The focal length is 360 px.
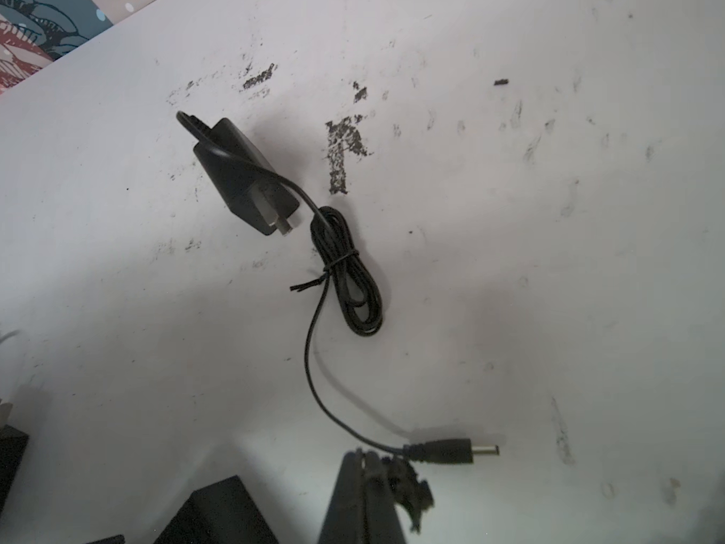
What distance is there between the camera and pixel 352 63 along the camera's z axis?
0.707ft

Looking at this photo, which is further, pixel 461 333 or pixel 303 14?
pixel 303 14

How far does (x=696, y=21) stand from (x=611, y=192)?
0.275 ft

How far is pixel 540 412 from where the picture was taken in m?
0.135

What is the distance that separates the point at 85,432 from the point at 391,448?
0.179 metres

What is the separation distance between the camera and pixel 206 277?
20.8 centimetres

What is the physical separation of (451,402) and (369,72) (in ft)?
0.569

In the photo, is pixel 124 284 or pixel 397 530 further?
pixel 124 284

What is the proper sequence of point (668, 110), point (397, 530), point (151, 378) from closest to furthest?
point (397, 530) → point (668, 110) → point (151, 378)

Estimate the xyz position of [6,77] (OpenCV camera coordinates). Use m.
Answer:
(-0.403, -0.206, 0.400)

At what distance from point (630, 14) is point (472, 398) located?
18.0 centimetres

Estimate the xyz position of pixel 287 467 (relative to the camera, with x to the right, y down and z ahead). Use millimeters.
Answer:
(-33, 81, 161)

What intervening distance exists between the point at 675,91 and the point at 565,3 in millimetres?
69

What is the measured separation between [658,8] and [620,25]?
0.052ft

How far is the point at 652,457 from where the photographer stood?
12.1 cm

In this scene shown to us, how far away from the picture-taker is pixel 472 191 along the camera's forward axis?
16.8cm

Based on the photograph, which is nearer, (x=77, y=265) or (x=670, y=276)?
(x=670, y=276)

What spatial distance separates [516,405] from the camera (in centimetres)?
13.9

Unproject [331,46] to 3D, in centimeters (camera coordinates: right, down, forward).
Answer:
(-2.0, -13.4, 22.5)

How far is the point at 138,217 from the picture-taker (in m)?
0.242

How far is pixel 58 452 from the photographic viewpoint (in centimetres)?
20.8

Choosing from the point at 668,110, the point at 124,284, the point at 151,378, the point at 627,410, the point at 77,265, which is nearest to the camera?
the point at 627,410

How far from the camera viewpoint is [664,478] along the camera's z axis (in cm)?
11.9
